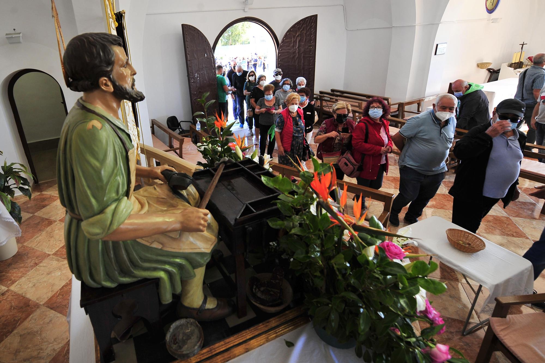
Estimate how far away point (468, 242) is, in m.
2.566
